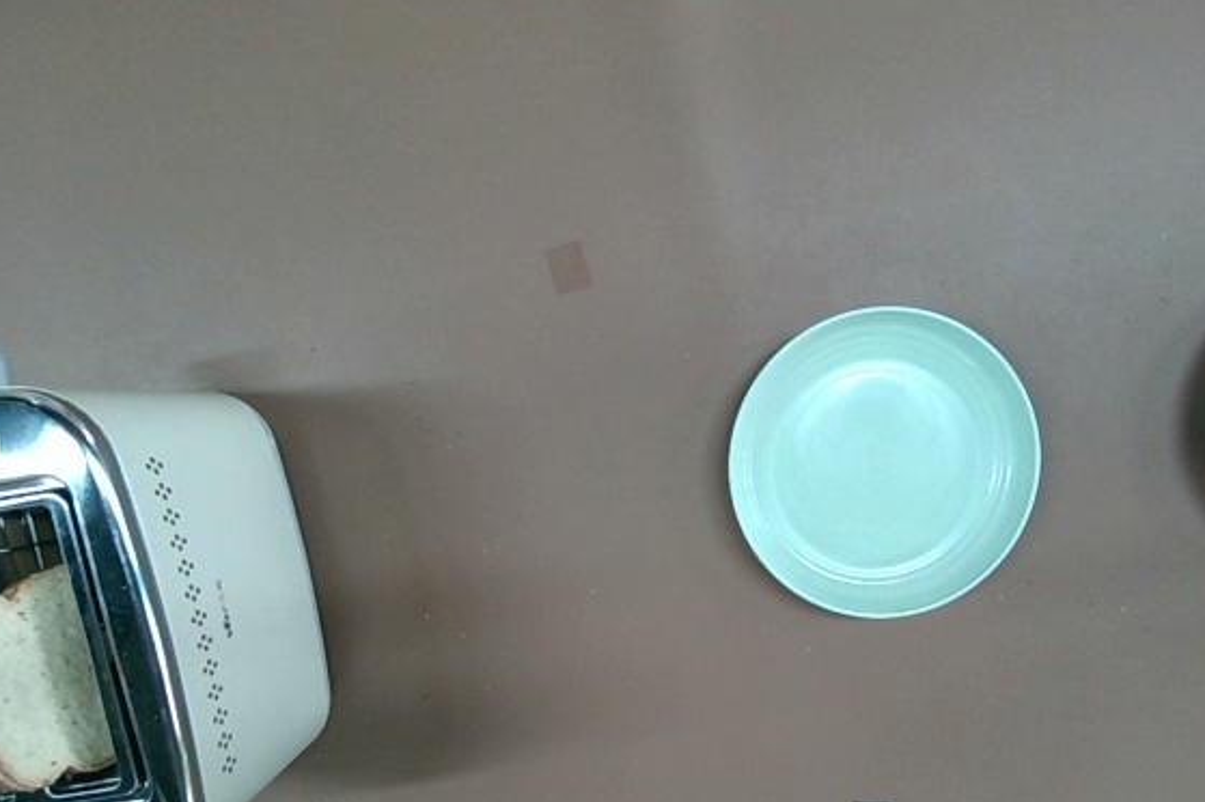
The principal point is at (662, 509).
Roughly where is the slice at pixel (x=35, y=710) relative to the camera, in centimeters? Use x right, y down, z forward for the axes and give x, y, z. Answer: -29.3, 9.4, 38.7
Where in 3D space is the toaster, relative to the camera? Use the camera axes x right, y down, z forward and give the answer in centimeters. Answer: -24.8, -0.7, 40.5
